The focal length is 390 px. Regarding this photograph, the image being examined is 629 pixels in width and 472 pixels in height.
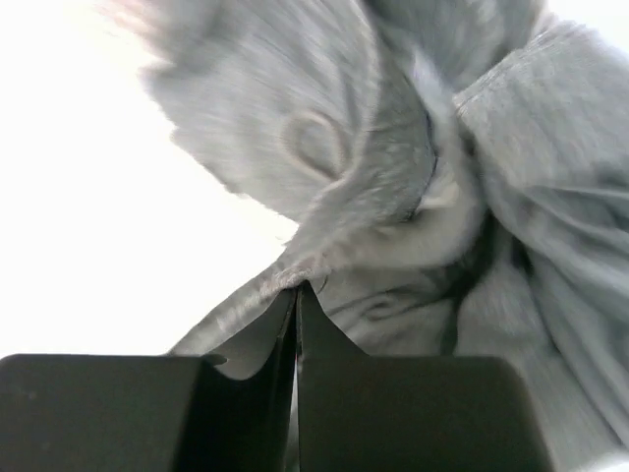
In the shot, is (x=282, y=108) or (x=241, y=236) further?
(x=241, y=236)

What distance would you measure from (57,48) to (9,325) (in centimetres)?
26.4

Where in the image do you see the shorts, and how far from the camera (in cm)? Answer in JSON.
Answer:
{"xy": [393, 187], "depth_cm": 19.0}

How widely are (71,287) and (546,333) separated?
372 millimetres

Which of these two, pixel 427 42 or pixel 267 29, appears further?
pixel 267 29

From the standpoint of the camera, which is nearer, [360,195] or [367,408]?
[367,408]

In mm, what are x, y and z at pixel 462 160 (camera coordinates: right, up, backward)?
(68, 38, -178)

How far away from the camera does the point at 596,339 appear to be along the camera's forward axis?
0.16 meters

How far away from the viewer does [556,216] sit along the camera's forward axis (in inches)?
6.38

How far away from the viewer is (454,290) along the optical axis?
196 millimetres

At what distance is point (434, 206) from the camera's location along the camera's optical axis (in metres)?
0.19

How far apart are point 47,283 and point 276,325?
0.35 m

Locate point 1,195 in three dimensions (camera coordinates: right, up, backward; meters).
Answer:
(-0.282, 0.042, -0.342)

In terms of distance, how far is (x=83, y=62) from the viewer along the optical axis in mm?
297

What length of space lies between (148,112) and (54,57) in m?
0.09

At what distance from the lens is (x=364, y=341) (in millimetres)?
191

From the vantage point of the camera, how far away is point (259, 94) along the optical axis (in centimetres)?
25.3

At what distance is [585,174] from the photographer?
0.15 m
